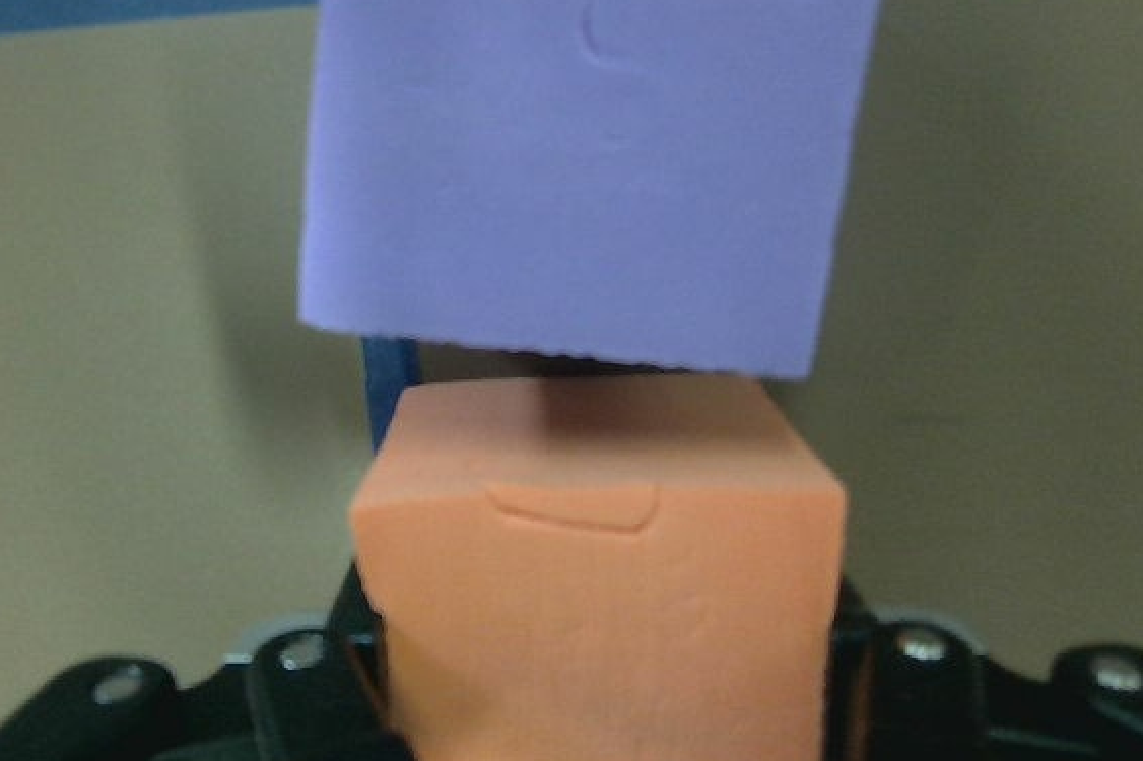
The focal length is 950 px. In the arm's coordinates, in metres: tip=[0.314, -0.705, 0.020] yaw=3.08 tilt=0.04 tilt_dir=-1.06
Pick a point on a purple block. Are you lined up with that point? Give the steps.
Purple block: pixel (593, 96)
Going straight down, the gripper lands at: (587, 556)
Gap right in the image ≈ 0.001 m
Gap up in the image ≈ 0.072 m
Image right, in the arm's axes = (cos(yaw), sin(yaw)) = (cos(3.08), sin(3.08)) = (-0.998, 0.062)
Image up, in the arm's axes = (-sin(yaw), cos(yaw)) = (-0.062, -0.998)
Move = gap right · image right + gap up · image up = 0.001 · (-0.998, 0.062) + 0.072 · (-0.062, -0.998) = (-0.005, -0.072) m
Goal = tip + move = (0.314, -0.705) + (-0.005, -0.072) = (0.309, -0.777) m
Distance to move = √((-0.005)² + (-0.072)²) = 0.072 m
Lined up (within 0.02 m)? 0.072 ≥ 0.02, so no
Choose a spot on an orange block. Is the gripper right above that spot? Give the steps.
Orange block: pixel (597, 595)
Going straight down, the gripper lands at: (587, 556)
Gap right in the image ≈ 0.000 m
Gap up in the image ≈ 0.014 m (measured in the arm's xy plane; from this camera angle, the point appears below the landing spot)
Image right, in the arm's axes = (cos(yaw), sin(yaw)) = (cos(3.08), sin(3.08)) = (-0.998, 0.062)
Image up, in the arm's axes = (-sin(yaw), cos(yaw)) = (-0.062, -0.998)
Move = gap right · image right + gap up · image up = 0.000 · (-0.998, 0.062) + 0.014 · (-0.062, -0.998) = (-0.001, -0.014) m
Goal = tip + move = (0.314, -0.705) + (-0.001, -0.014) = (0.313, -0.719) m
Distance to move = √((-0.001)² + (-0.014)²) = 0.014 m
Lined up (within 0.02 m)? 0.014 < 0.02, so yes
